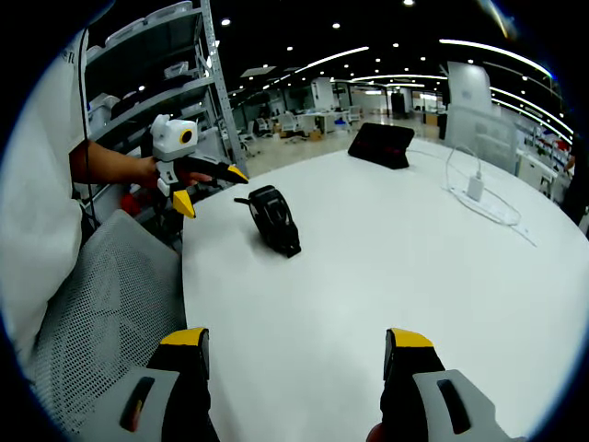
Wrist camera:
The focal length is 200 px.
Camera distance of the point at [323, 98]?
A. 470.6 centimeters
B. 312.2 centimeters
A

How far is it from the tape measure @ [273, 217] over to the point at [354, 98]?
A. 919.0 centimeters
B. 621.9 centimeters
B

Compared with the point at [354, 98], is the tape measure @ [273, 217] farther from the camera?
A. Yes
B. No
B

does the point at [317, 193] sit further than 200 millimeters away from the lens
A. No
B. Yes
B

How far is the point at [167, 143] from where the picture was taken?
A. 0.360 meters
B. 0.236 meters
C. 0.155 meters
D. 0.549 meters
B

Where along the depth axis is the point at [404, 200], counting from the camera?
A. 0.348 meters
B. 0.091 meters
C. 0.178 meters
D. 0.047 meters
A

